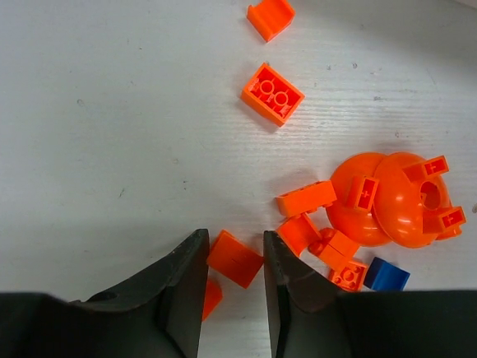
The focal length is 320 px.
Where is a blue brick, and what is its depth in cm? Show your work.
Location: (384, 276)
Endpoints: (367, 269), (403, 287)
Apparent size = √((403 − 367)² + (287 − 269)²) = 40 px
Physical size ≈ 1.9 cm
Depth = focal length × physical size / apparent size = 320 × 1.9 / 40 = 15.2 cm
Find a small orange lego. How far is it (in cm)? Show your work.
Location: (236, 261)
Endpoints: (213, 245), (255, 273)
Apparent size = √((255 − 213)² + (273 − 245)²) = 50 px
Physical size ≈ 2.3 cm
Depth = focal length × physical size / apparent size = 320 × 2.3 / 50 = 14.7 cm
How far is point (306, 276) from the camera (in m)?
0.090
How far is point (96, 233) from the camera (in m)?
0.148
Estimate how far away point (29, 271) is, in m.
0.145
